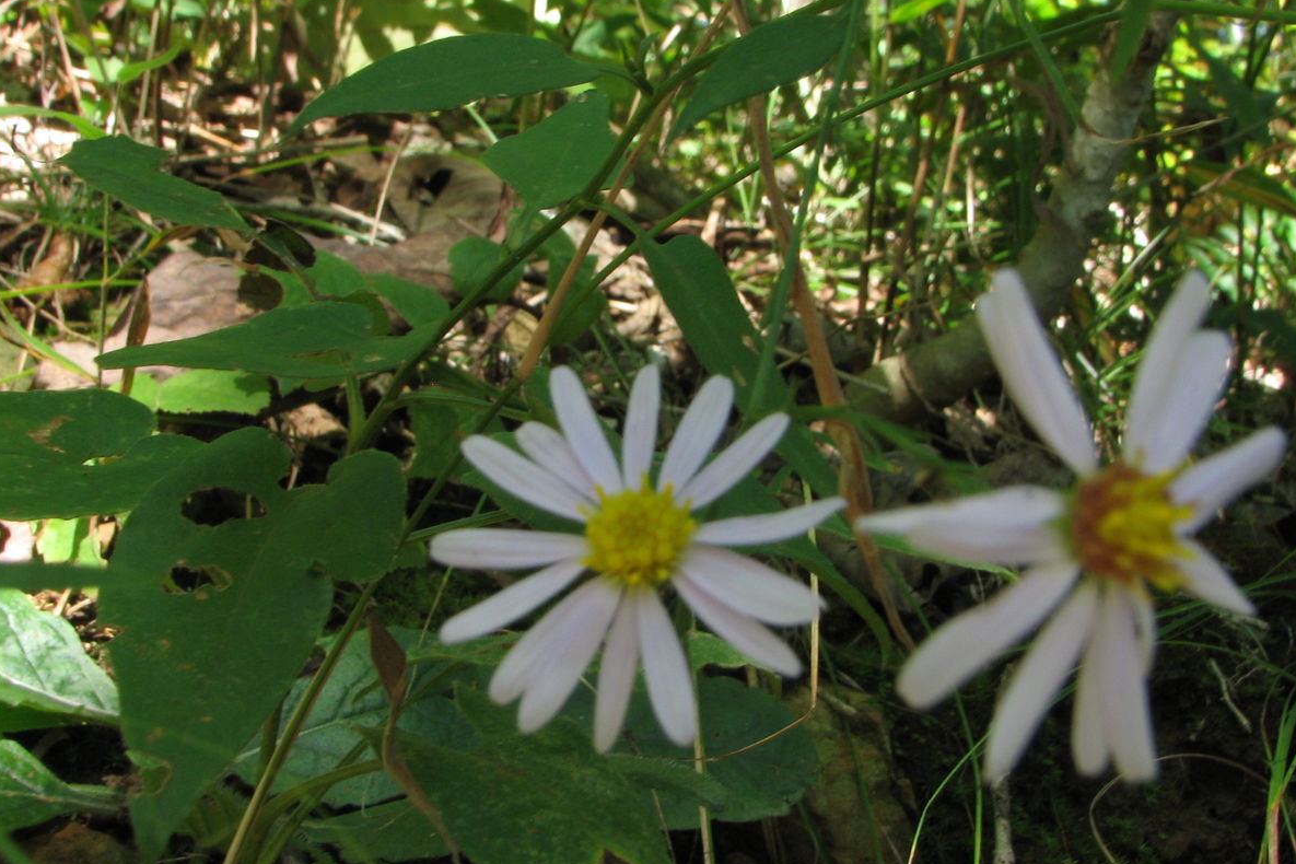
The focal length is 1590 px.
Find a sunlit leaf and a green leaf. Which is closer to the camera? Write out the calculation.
Sunlit leaf: at (452, 76), depth ≈ 14.4 cm
Green leaf: at (232, 605), depth ≈ 12.1 cm
Depths: 12.1 < 14.4
Closer to the camera: green leaf
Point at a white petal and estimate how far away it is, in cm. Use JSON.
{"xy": [1034, 370], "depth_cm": 9.1}
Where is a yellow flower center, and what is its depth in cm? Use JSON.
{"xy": [1128, 527], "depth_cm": 9.0}
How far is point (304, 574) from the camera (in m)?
0.126
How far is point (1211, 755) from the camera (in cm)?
18.6
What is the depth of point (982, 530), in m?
0.084
